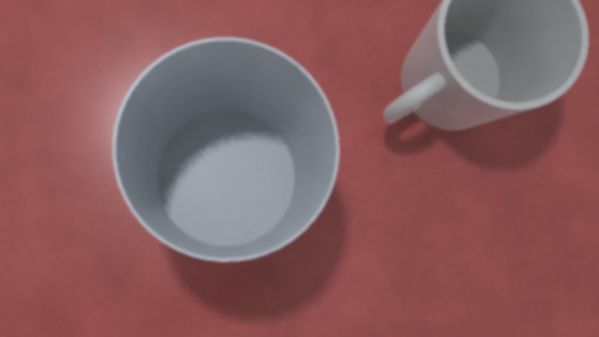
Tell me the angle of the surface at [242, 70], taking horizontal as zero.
Around 88 degrees.
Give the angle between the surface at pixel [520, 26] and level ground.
Around 85 degrees.
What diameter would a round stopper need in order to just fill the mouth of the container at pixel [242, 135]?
Around 10 centimetres.
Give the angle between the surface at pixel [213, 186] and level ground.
Around 0 degrees.
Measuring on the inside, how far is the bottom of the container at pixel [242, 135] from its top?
Around 11 centimetres.
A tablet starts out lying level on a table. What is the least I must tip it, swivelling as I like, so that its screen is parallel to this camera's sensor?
Around 11 degrees.
